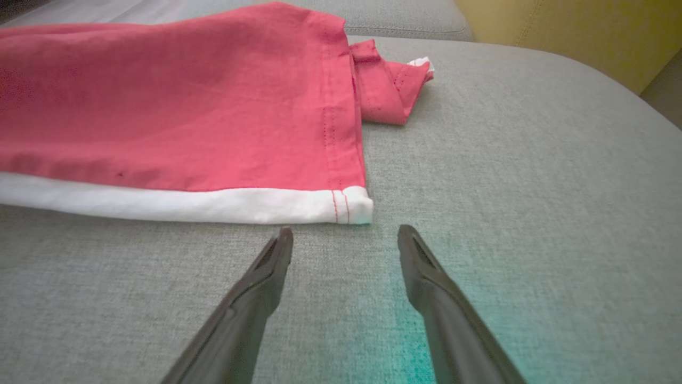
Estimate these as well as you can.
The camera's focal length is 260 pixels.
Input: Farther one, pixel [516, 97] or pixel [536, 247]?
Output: pixel [516, 97]
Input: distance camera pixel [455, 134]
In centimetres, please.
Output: 17.5 cm
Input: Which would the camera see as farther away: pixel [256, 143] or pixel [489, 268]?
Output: pixel [256, 143]
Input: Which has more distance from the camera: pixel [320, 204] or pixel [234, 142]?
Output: pixel [234, 142]
